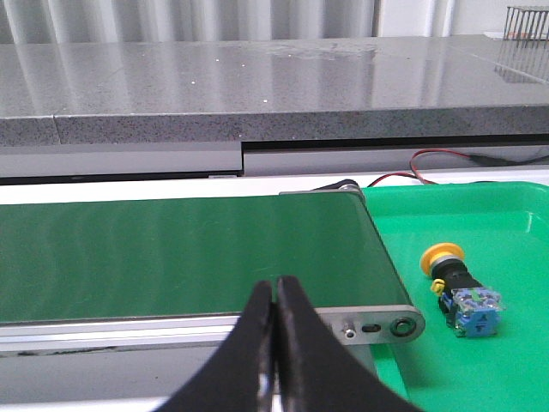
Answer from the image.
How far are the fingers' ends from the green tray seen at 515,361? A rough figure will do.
27 centimeters
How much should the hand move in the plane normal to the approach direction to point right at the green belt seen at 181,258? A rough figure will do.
left by 7 centimeters, down by 8 centimeters
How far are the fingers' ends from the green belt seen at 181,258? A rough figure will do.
20 centimeters
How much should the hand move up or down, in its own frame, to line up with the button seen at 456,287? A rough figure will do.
down by 11 centimeters
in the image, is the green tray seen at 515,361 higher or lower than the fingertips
lower
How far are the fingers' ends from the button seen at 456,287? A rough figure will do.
26 centimeters
